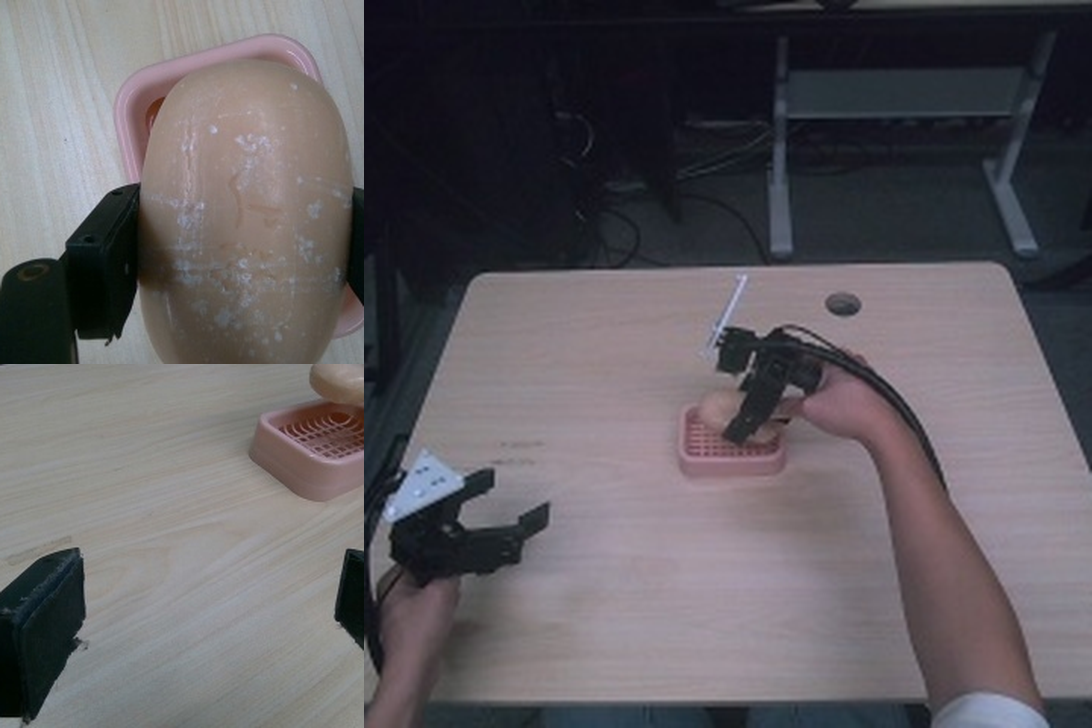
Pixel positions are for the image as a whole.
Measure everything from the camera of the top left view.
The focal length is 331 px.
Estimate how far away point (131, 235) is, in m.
0.080
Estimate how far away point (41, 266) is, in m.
0.065
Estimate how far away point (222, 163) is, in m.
0.073
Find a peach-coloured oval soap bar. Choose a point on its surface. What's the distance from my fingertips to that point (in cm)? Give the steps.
Where the fingertips would meet: at (233, 200), depth ≈ 11.2 cm
Peach-coloured oval soap bar: at (248, 205), depth ≈ 7.2 cm
Ahead = object depth - fingertip depth = 7.2 - 11.2 = -4.0 cm
Right of the fingertips ≈ 0.0 cm
Down from the fingertips ≈ -0.1 cm
Straight-line distance = √(ahead² + right² + down²) = √((-4.0)² + 0.0² + (-0.1)²) = 4.0 cm
